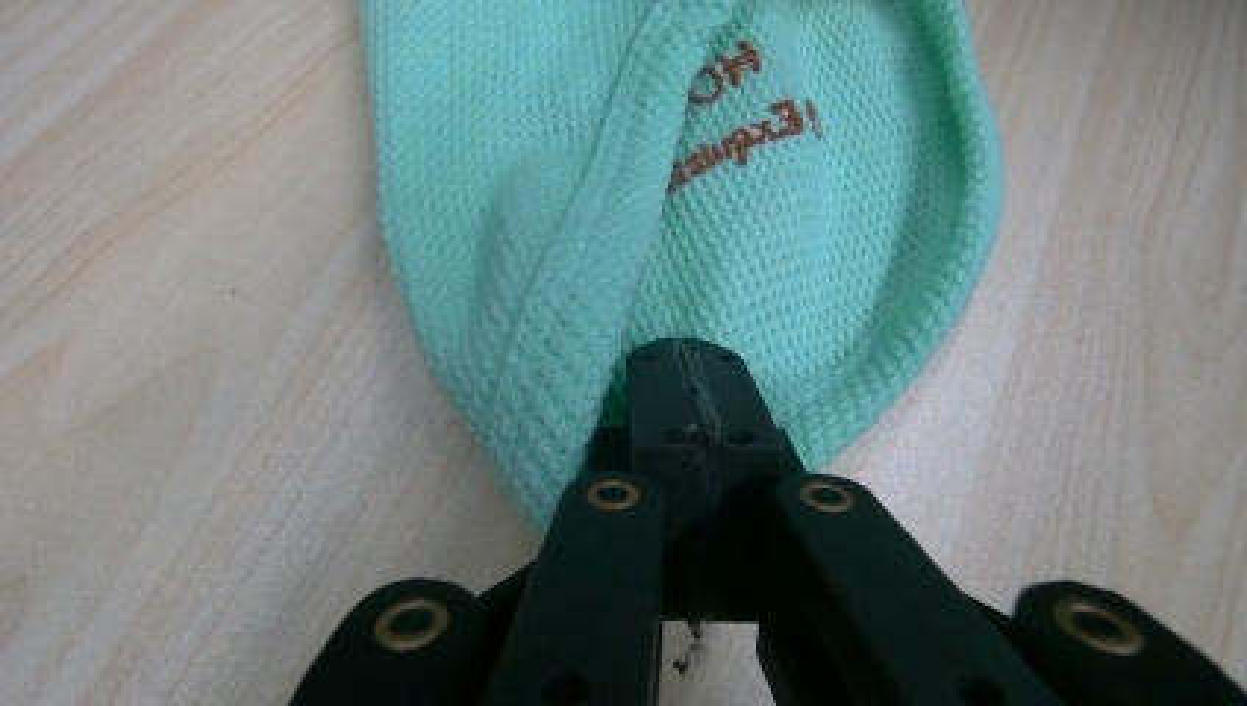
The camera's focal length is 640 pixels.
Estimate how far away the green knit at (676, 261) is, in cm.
10.6
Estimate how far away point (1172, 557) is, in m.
0.12
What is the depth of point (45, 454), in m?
0.10
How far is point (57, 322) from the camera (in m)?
0.11
